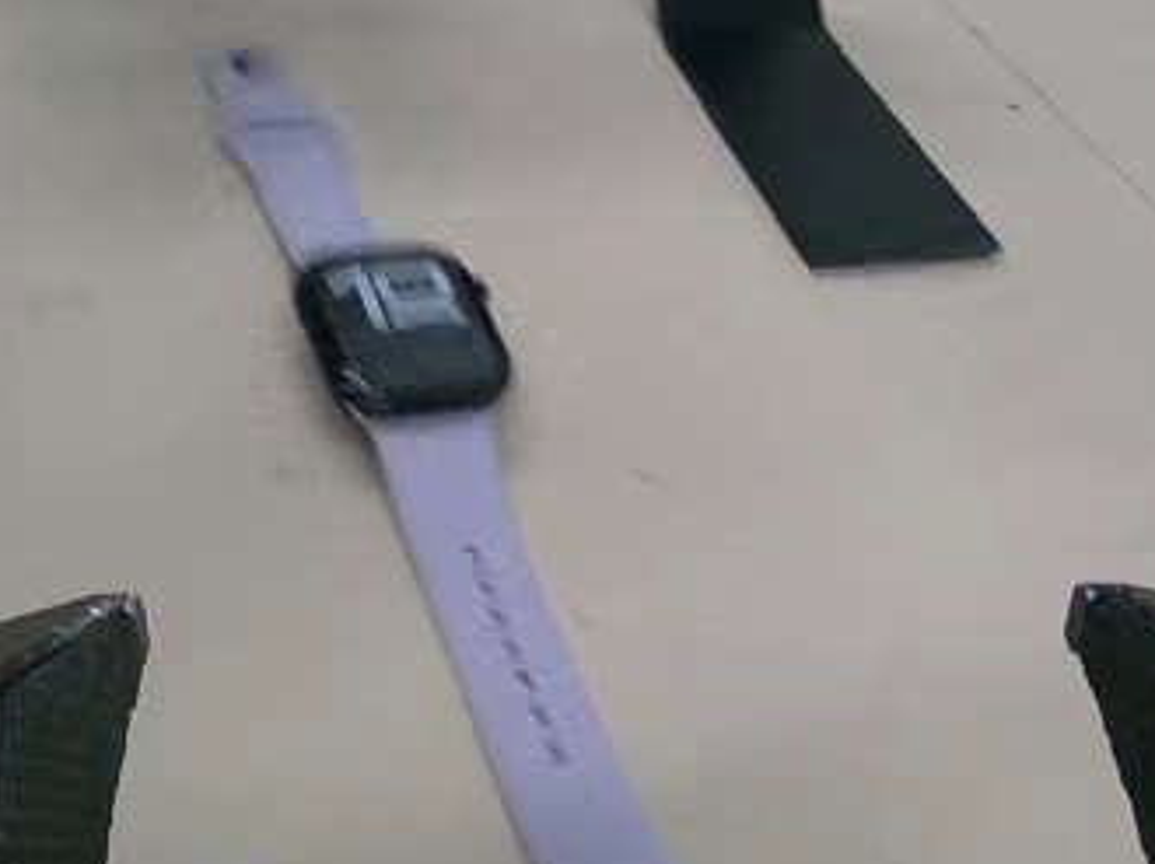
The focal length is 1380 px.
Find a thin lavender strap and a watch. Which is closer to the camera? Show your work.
Thin lavender strap: at (586, 830), depth ~ 22.7 cm
Watch: at (397, 323), depth ~ 27.4 cm
Compare the depths: 22.7 < 27.4
Closer to the camera: thin lavender strap
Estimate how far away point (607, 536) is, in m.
0.268
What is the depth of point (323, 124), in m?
0.332
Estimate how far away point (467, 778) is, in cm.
22.9
